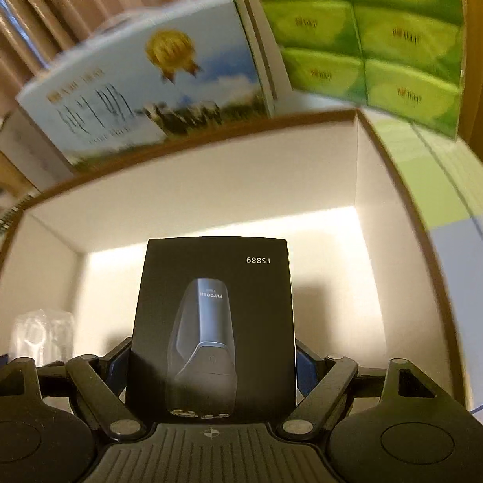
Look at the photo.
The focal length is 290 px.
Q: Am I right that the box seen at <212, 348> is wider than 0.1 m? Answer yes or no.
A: no
